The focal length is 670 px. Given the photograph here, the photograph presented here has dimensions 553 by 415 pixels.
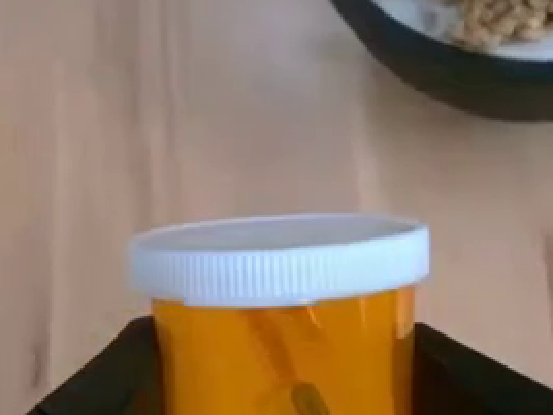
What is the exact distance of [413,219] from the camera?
0.175m

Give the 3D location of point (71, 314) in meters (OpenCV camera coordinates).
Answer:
(-0.059, 0.031, 0.188)

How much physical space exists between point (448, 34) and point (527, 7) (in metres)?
0.013

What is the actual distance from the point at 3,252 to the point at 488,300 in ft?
0.454

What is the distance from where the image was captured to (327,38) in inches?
7.58

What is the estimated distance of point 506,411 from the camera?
0.074m

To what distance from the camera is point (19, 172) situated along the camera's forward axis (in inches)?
7.98

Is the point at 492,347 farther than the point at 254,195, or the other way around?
the point at 254,195

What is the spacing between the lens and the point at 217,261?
81mm

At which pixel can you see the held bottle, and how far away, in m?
[283,407], 0.084 m

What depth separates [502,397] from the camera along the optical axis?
78 millimetres

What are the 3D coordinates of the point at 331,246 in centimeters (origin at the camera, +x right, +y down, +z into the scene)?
(0.6, 0.5, 8.1)

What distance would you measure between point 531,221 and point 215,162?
0.277 feet

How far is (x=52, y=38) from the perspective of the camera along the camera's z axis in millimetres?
212

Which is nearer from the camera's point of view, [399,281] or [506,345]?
[399,281]

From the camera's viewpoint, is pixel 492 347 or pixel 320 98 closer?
pixel 492 347

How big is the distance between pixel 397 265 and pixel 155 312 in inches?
1.33

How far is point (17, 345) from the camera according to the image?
0.189 metres
